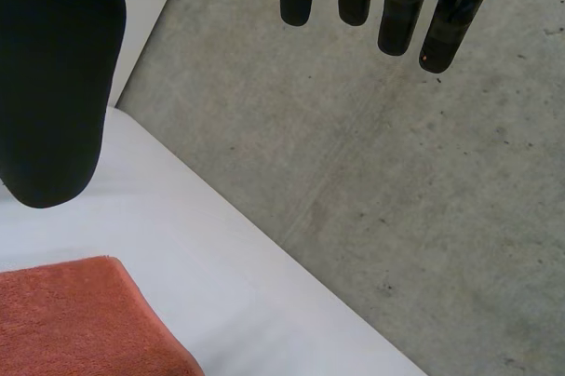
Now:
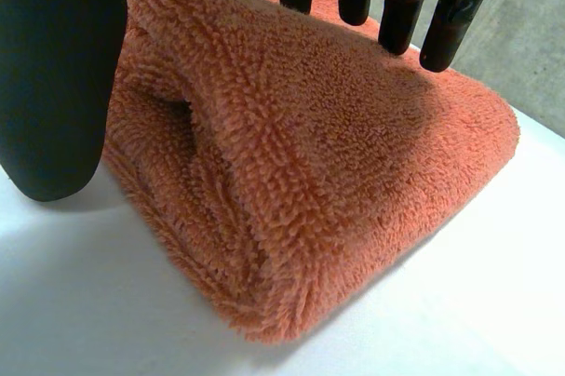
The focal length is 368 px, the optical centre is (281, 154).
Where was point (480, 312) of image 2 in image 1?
out of view
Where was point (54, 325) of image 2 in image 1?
out of view
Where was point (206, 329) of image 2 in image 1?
out of view
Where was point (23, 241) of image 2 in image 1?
out of view
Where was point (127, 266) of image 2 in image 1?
out of view
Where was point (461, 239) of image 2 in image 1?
out of view
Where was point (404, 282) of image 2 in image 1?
out of view
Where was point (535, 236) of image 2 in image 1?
out of view
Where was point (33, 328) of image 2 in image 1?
out of view
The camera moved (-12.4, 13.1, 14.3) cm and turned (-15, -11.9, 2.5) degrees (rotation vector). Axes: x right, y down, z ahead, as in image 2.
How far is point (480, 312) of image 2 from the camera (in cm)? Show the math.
In image 1: out of view, so can't triangulate
Depth ≈ 13.5 cm
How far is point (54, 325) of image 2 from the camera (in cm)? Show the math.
In image 1: out of view, so can't triangulate
Depth ≈ 7.8 cm
